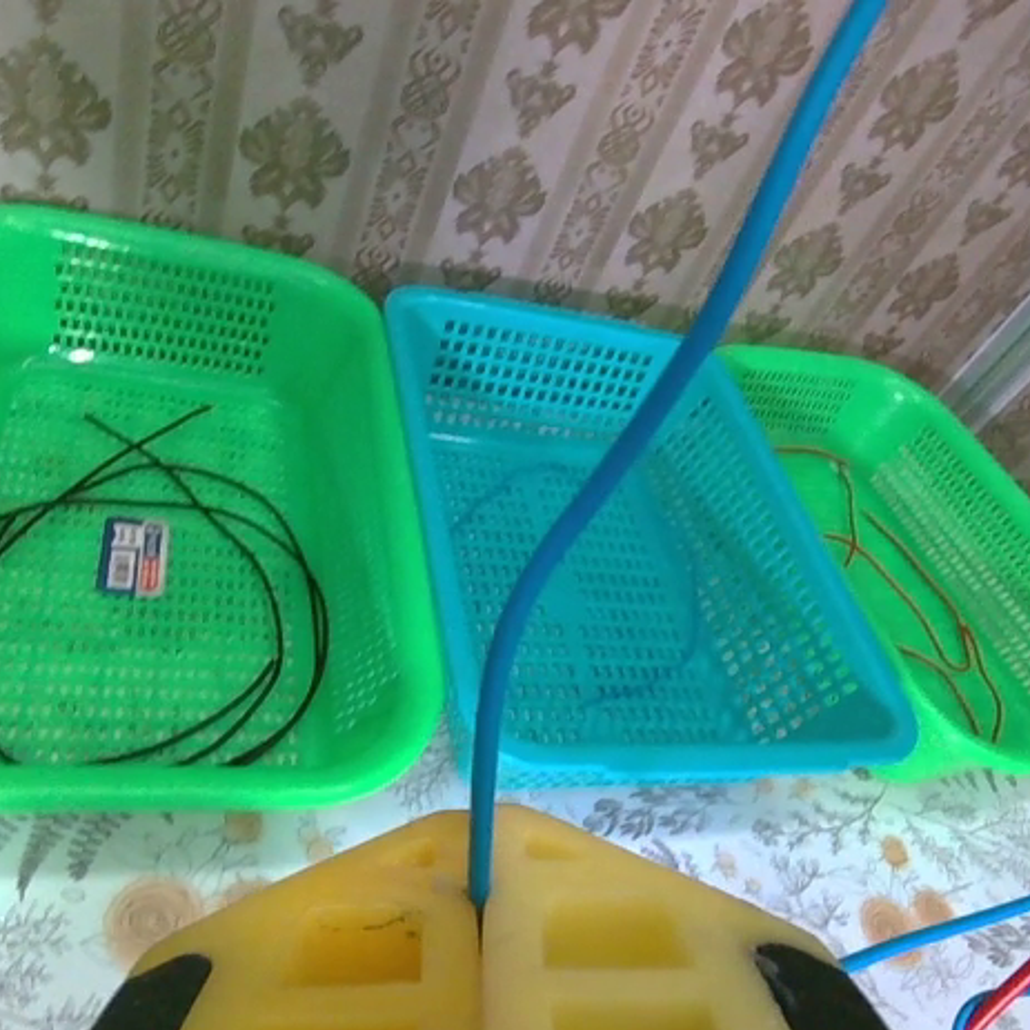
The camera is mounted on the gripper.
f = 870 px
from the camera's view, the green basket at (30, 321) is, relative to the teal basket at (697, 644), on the left.
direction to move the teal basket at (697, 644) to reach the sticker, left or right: left
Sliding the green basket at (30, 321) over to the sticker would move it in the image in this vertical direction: down.
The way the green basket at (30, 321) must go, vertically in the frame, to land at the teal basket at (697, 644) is down.
